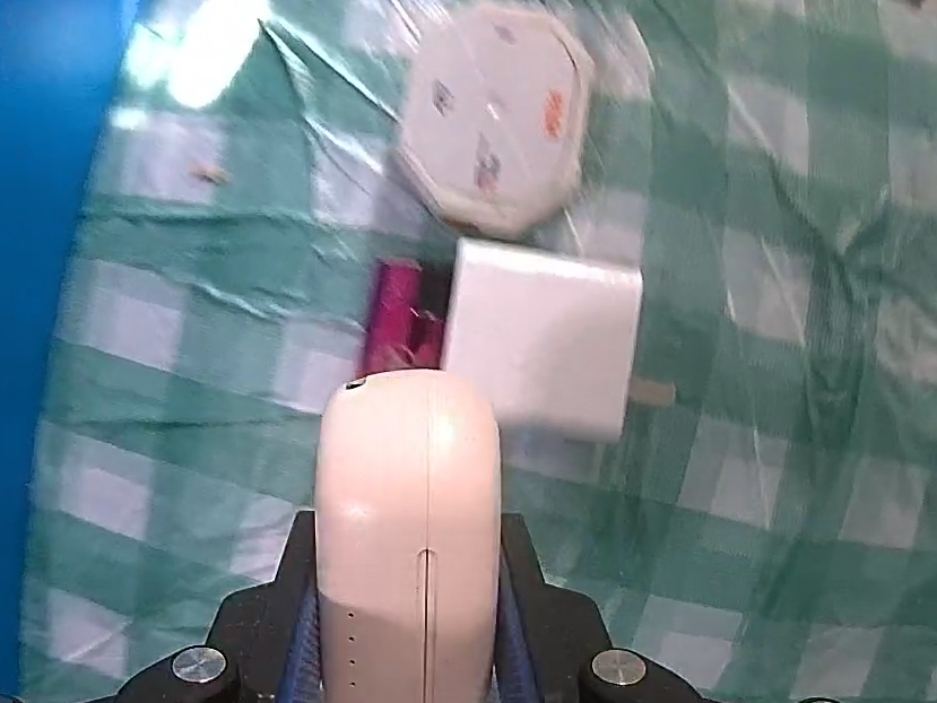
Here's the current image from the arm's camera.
**Quick one: in the image, is the white block at (544, 335) right of the cloth at (832, 421) or left of it?
a: left
b: right**
a

**Is the white block at (544, 335) narrow enough for a 0.03 metres grip?
a: Yes
b: No**
b

